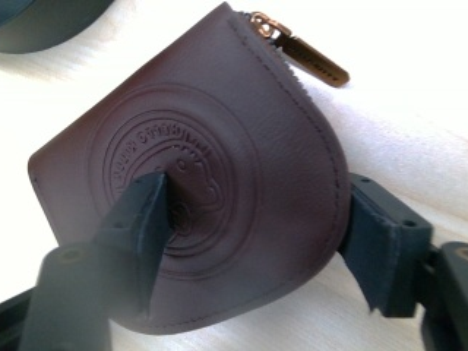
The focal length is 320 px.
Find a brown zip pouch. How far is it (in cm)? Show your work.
Location: (211, 119)
Edges: (134, 74), (300, 284)
Span in pixels = √((300 − 134)² + (284 − 74)²) = 268 px
Physical span ≈ 8.7 cm
Depth = focal length × physical span ÷ span in pixels = 320 × 8.7 ÷ 268 = 10.4 cm
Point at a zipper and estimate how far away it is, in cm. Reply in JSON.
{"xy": [307, 57], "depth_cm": 10.9}
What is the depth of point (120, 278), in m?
0.07
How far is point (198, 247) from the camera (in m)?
0.10
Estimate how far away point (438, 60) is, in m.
0.10
